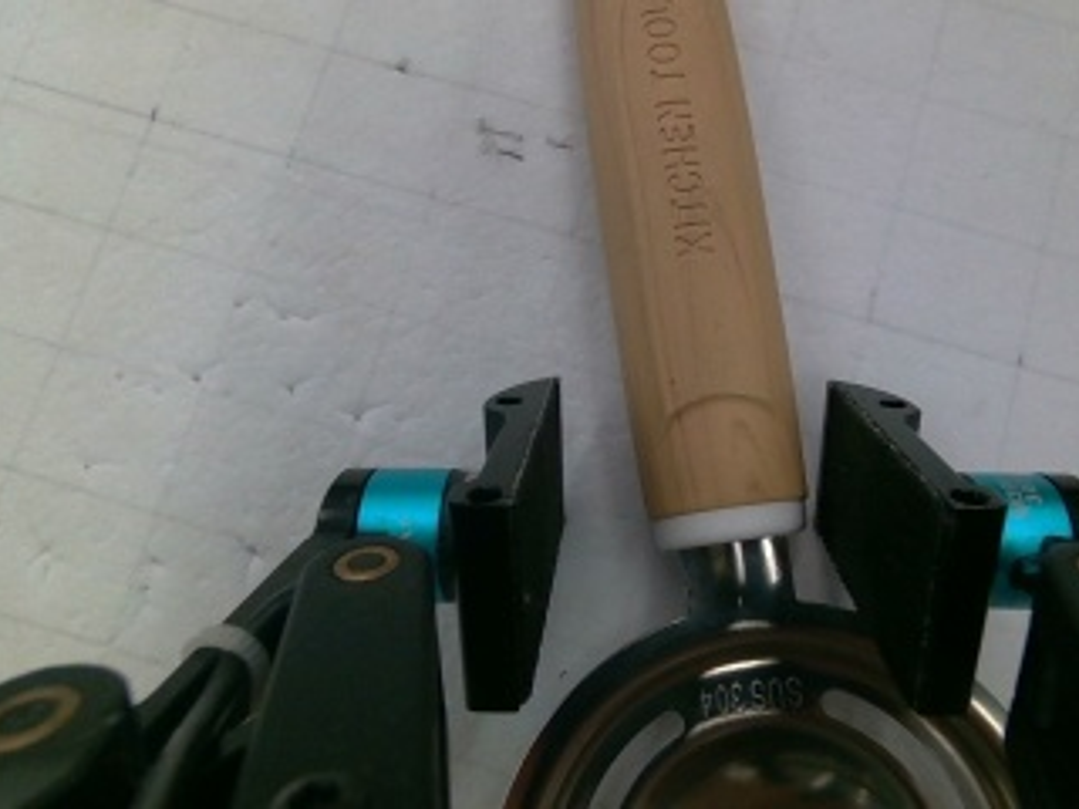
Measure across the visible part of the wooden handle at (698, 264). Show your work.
Actual size ~ 2.2 cm
Edge pixels: (611, 279), (770, 253)
Size in pixels = sqrt((770 - 611)**2 + (279 - 253)**2) = 161 px
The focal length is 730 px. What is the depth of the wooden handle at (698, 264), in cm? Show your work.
Distance = focal length * actual size / size in pixels = 730 * 2.2 / 161 = 10.0 cm
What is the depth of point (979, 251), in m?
0.115
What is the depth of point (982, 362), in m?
0.113
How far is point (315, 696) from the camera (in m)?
0.050
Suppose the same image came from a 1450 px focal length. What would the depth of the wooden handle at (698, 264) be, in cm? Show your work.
Distance = focal length * actual size / size in pixels = 1450 * 2.2 / 161 = 19.8 cm
